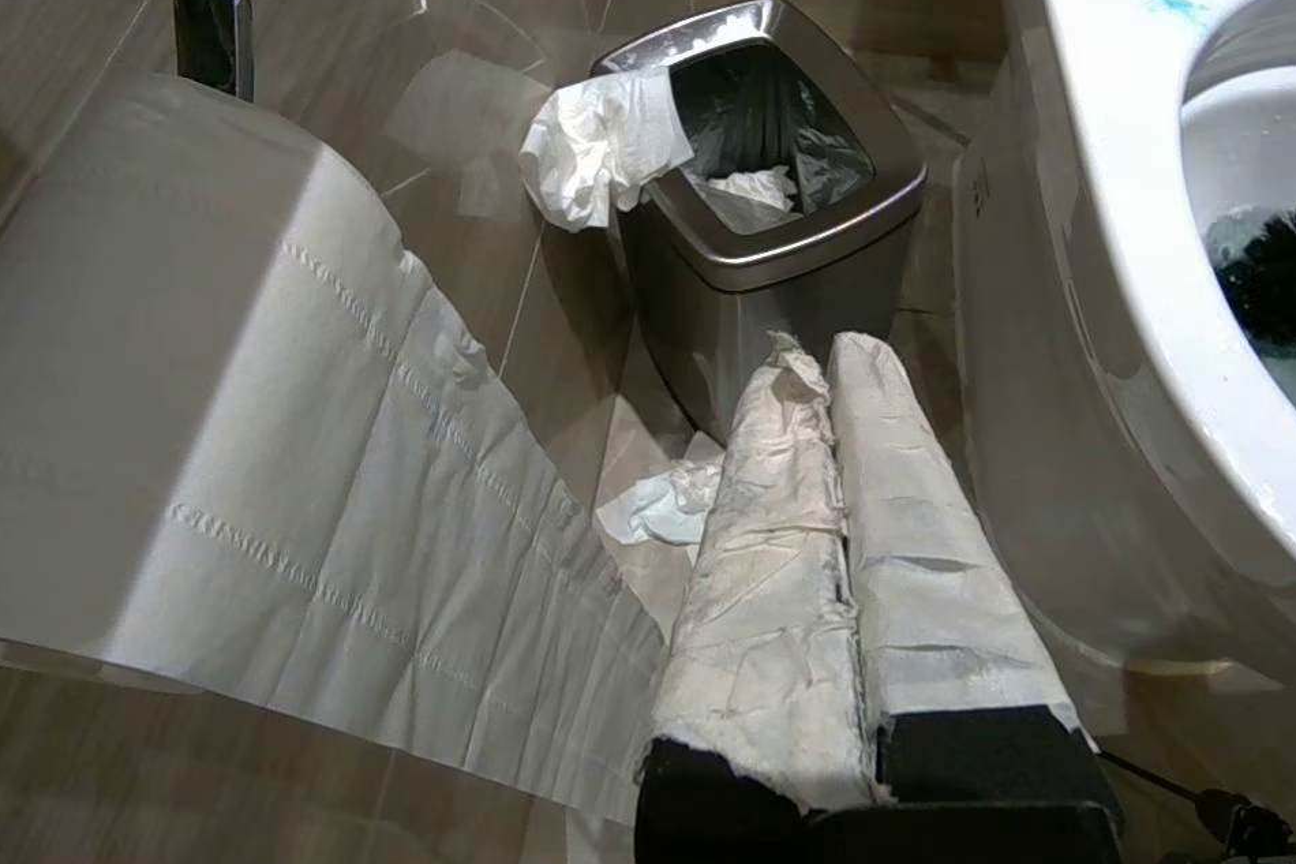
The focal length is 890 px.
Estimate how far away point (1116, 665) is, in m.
0.703
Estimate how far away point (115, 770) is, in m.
0.256
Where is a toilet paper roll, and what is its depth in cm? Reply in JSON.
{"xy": [123, 367], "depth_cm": 15.0}
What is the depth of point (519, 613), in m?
0.287
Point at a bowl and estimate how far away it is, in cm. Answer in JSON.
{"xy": [1092, 190], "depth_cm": 42.0}
